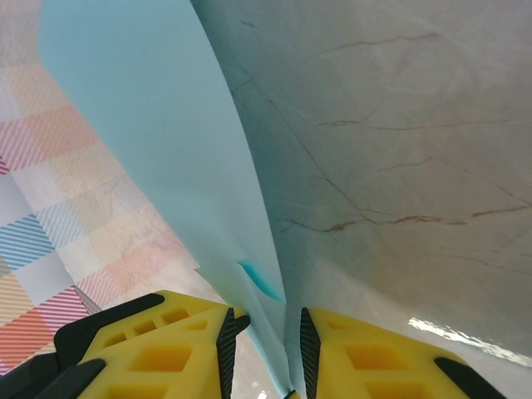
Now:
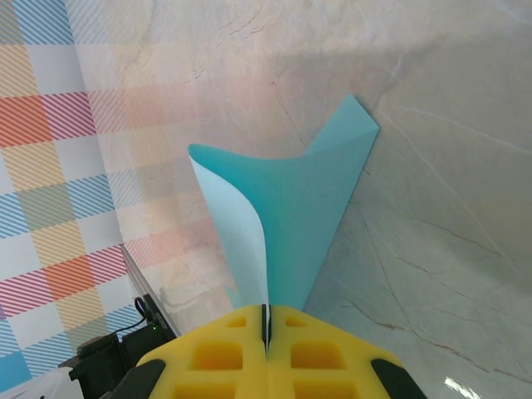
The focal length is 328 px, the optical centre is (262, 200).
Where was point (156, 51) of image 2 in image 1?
[14, 25]
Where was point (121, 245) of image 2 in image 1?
[74, 287]
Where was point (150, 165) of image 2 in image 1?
[60, 174]
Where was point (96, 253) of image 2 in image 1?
[46, 303]
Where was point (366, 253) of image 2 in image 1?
[283, 143]
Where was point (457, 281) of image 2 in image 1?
[394, 112]
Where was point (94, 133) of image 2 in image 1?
[8, 171]
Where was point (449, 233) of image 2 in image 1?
[365, 47]
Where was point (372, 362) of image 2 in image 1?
on the gripper
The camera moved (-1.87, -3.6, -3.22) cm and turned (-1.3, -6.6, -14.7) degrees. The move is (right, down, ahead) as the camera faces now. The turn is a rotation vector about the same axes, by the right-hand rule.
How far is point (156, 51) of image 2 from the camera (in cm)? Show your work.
In image 1: (14, 25)
Lens distortion: small
With the camera's turn undone = (14, 25) rotated by (1.3, 6.6, 14.7) degrees = (114, -22)
Disparity in y = -22 − 51 = -73 px
Pixels from centre = -22 − 200 = -222 px
Depth = (focal length × move down − pixels from centre × move ahead) ÷ disparity = (328 × (-3.6) − (-222) × (-3.22)) ÷ (-73) = (-1180.8 − 714.84) ÷ (-73) = -1895.64 ÷ (-73) = 26.0 cm
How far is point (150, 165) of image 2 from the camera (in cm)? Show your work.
In image 1: (60, 174)
Lens distortion: small
With the camera's turn undone = (60, 174) rotated by (1.3, 6.6, 14.7) degrees = (121, 125)
Disparity in y = 125 − 165 = -40 px
Pixels from centre = 125 − 200 = -75 px
Depth = (focal length × move down − pixels from centre × move ahead) ÷ disparity = (328 × (-3.6) − (-75) × (-3.22)) ÷ (-40) = (-1180.8 − 241.5) ÷ (-40) = -1422.3 ÷ (-40) = 35.6 cm
